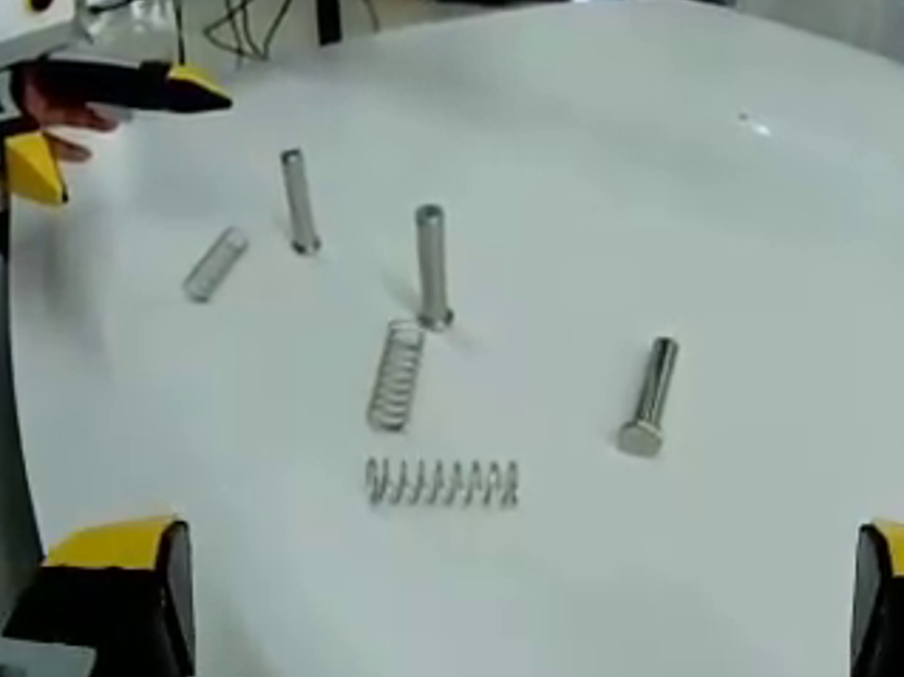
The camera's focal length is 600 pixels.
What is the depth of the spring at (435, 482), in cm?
21.5
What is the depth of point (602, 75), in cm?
62.1
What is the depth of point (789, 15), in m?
1.02
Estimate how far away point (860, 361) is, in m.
0.26
